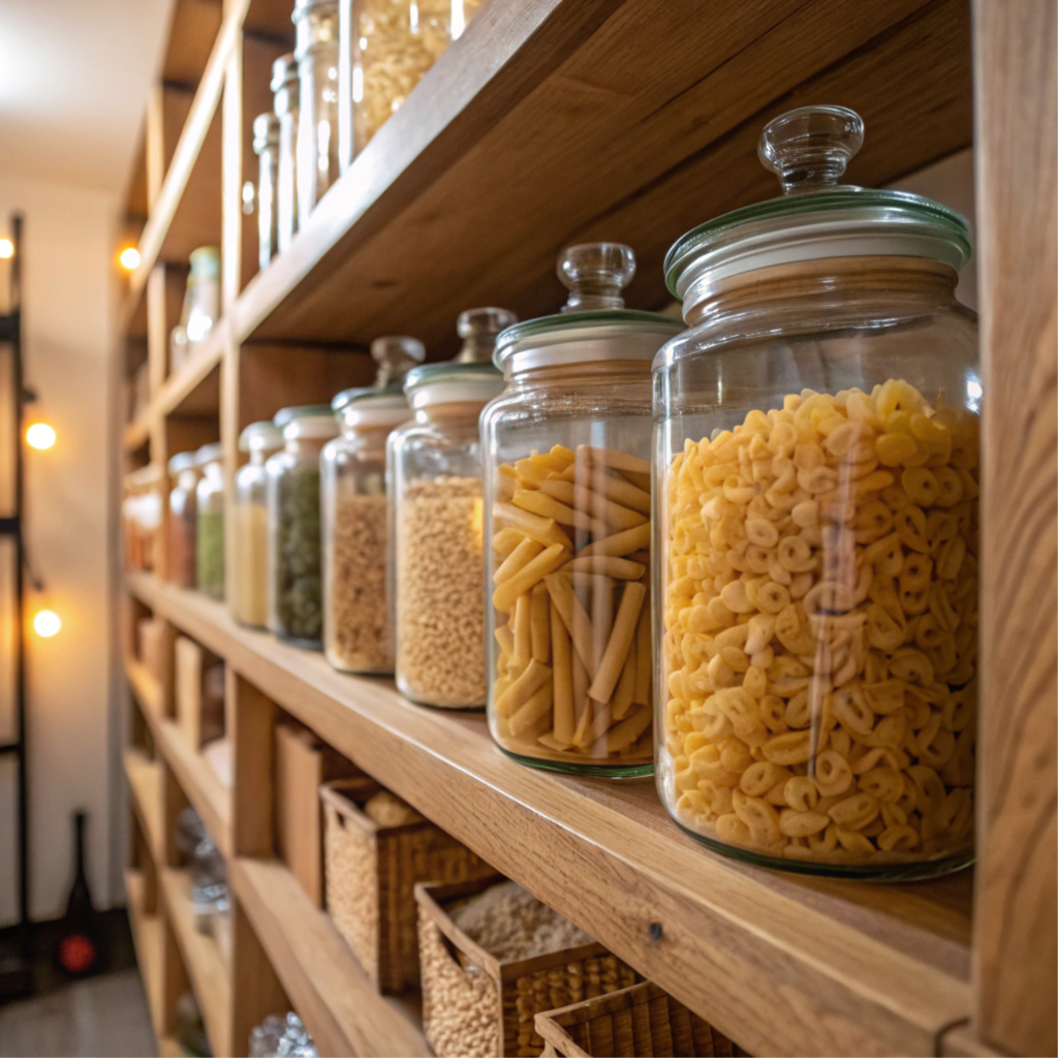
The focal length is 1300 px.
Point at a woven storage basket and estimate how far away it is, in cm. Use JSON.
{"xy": [383, 879], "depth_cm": 89.9}
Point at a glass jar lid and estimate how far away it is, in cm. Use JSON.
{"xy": [812, 213], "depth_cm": 48.9}
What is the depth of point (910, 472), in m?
0.460
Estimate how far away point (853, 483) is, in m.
0.461
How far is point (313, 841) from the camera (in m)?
1.065
